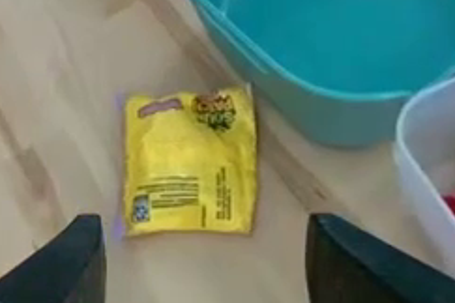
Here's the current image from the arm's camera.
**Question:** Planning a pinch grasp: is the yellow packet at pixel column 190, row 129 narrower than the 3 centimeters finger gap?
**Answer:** No

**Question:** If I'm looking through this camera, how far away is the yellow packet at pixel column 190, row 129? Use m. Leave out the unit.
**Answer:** 0.294

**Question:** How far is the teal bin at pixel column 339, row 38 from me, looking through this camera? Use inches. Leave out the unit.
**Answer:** 12.4

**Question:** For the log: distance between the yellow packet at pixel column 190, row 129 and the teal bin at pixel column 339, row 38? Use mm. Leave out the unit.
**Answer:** 94

